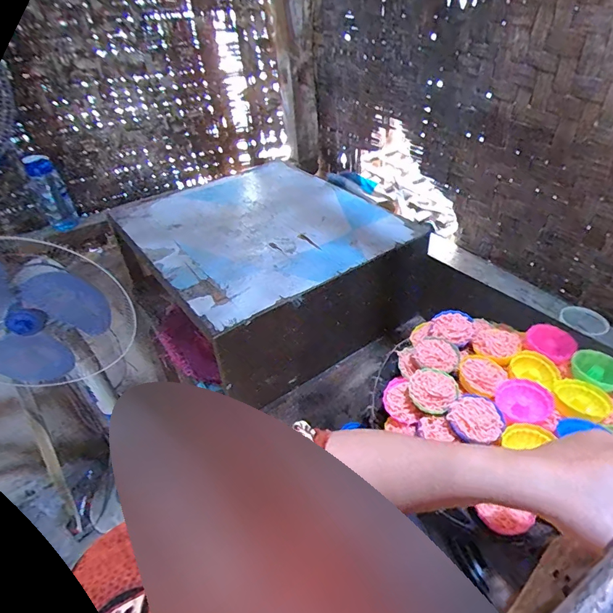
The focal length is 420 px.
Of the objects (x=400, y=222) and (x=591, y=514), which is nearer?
(x=591, y=514)

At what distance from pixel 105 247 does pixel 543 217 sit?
121.5 cm

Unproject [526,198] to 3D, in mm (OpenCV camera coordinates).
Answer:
(480, -234, 912)

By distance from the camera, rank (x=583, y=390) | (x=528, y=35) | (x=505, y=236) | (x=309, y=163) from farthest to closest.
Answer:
(x=309, y=163) → (x=505, y=236) → (x=528, y=35) → (x=583, y=390)

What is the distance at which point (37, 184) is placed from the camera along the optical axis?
3.638ft

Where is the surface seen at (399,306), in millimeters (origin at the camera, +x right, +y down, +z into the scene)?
(214, 1, 960)

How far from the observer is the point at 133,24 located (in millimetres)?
1084

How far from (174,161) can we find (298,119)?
455mm

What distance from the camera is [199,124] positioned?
132.3cm

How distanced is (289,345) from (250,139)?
2.947 ft

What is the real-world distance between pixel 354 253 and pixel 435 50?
527mm

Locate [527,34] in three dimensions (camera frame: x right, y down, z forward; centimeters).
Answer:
(40.8, -50.2, 77.2)

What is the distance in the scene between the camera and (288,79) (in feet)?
4.407

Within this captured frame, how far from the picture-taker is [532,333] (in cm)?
58.7

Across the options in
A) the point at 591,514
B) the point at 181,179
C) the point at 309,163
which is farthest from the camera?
the point at 309,163

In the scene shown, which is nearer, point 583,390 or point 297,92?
point 583,390

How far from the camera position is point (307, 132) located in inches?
58.62

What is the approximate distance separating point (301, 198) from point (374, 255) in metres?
0.312

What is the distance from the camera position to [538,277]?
96.4 cm

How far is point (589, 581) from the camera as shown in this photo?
0.228m

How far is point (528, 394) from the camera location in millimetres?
508

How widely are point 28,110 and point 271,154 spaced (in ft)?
2.432

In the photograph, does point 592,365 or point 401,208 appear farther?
point 401,208
